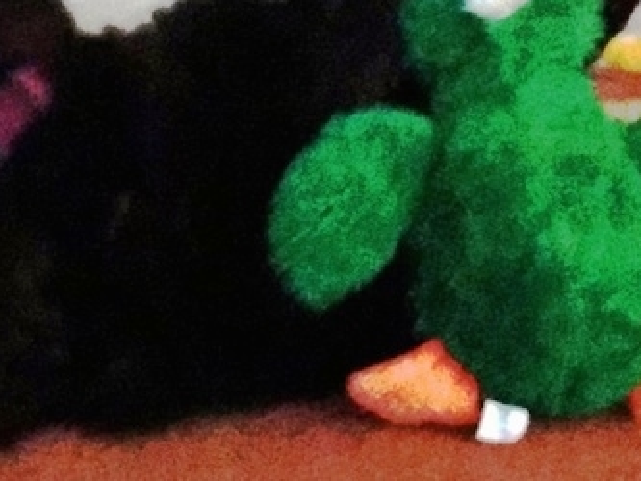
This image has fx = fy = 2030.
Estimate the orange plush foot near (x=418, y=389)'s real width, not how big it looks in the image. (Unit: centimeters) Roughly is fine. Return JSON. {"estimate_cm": 3}
